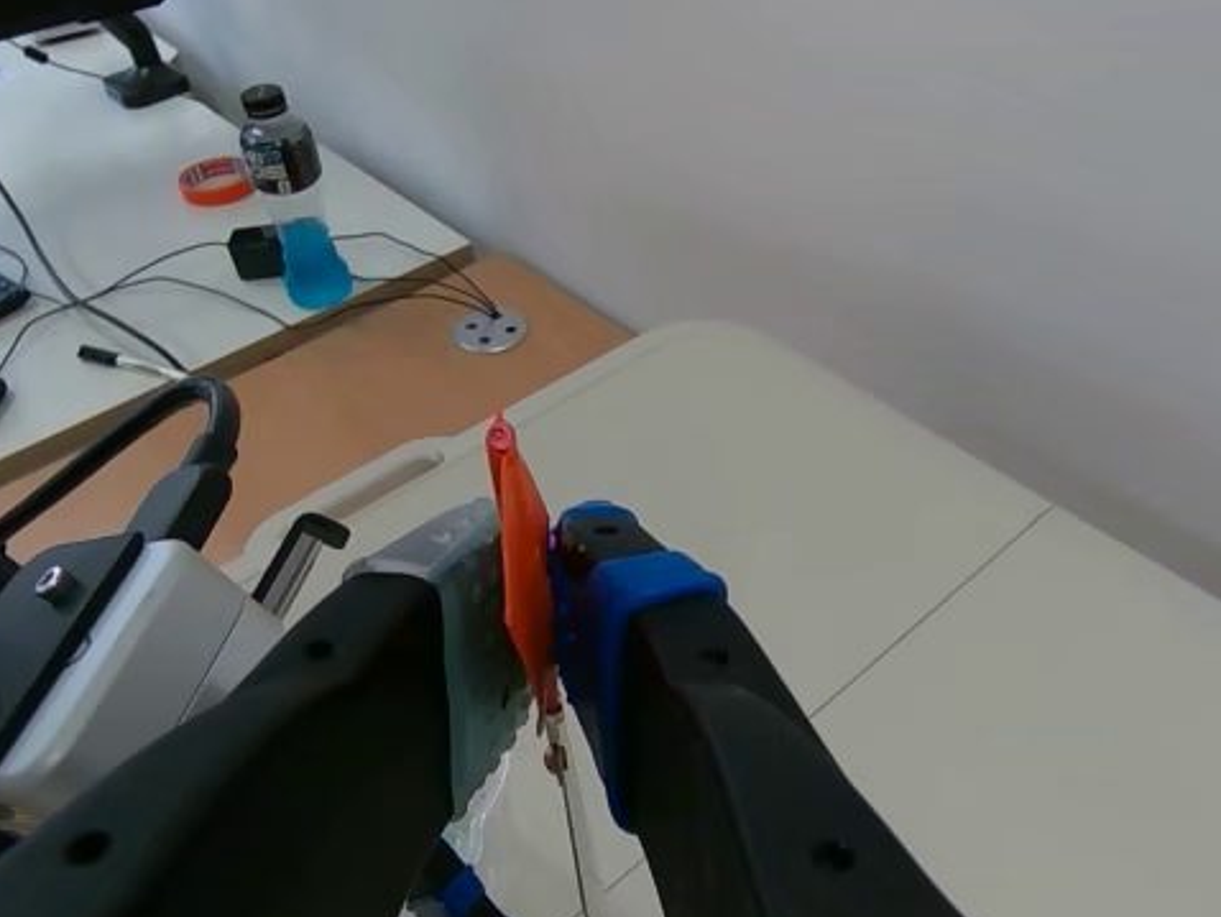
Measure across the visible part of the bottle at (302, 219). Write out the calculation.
Real span ≈ 22.8 cm
Endpoints: (258, 84), (330, 305)
Span in pixels = √((330 − 258)² + (305 − 84)²) = 232 px
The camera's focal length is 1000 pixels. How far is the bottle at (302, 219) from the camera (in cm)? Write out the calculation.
Distance from the camera = focal length × real span ÷ span in pixels = 1000 × 22.8 ÷ 232 = 98.3 cm
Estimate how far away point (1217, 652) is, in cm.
48.2
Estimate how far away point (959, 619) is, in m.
0.501
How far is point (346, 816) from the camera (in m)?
0.086
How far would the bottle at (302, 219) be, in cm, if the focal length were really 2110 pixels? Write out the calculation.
Distance from the camera = focal length × real span ÷ span in pixels = 2110 × 22.8 ÷ 232 = 207.4 cm
